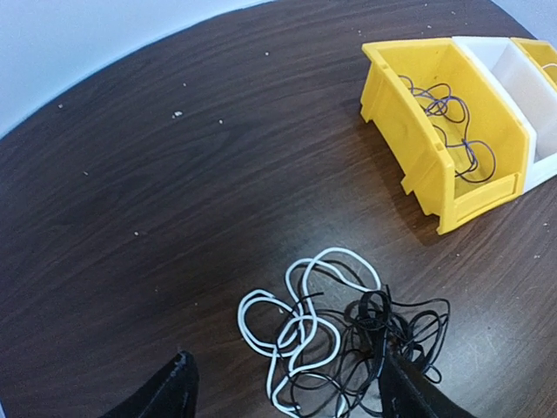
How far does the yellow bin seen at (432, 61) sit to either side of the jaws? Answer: right: 6.1 inches
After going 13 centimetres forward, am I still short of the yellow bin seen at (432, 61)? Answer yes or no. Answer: yes
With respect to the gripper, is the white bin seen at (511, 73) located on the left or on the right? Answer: right
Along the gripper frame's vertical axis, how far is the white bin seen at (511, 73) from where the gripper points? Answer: up: 5.8 inches
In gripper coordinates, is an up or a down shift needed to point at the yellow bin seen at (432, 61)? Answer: up
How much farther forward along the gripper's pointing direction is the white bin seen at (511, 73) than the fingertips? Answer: 10.6 inches
